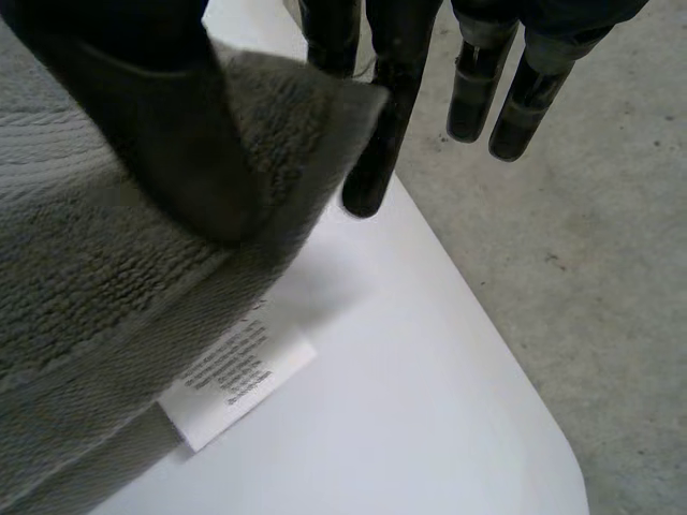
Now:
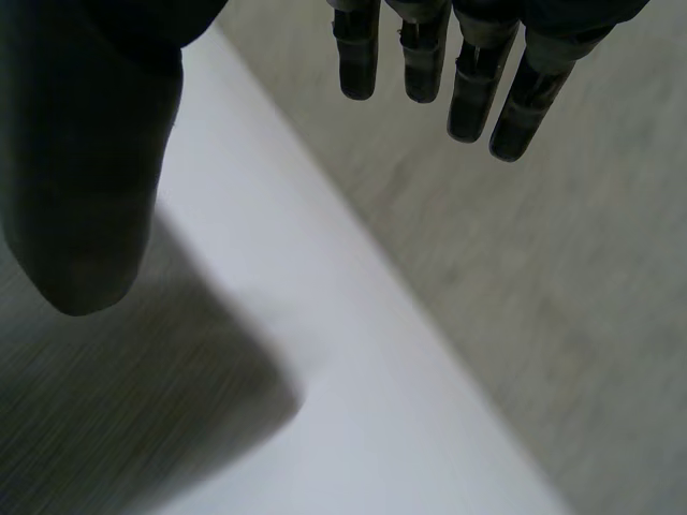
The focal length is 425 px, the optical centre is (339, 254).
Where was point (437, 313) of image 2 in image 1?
[417, 193]
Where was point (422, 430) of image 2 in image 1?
[380, 289]
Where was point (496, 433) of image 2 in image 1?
[475, 326]
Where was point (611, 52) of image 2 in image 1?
out of view
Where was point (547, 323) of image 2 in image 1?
[548, 202]
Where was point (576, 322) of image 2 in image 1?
[583, 200]
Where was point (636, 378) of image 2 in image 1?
[647, 267]
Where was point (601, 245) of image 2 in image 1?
[625, 101]
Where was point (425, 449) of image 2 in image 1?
[381, 307]
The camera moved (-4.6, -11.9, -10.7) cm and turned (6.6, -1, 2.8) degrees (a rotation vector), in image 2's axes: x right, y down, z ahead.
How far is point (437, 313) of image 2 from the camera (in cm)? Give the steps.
Same point in image 1: (417, 193)
Lens distortion: small
Without the rotation = (417, 193) rotated by (-6.6, 1, -2.8) degrees = (422, 238)
Shift in y = 238 - 313 = -75 px
Pixels from centre = 238 - 254 = -16 px
Depth = (focal length × move down - pixels from centre × move ahead) / shift = (425 × (-11.9) - (-16) × (-10.7)) / (-75) = (-5057.5 - 171.2) / (-75) = -5228.7 / (-75) = 69.7 cm
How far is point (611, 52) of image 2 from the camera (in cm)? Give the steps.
Same point in image 1: out of view, so can't triangulate
Depth by eye ≈ 57.1 cm
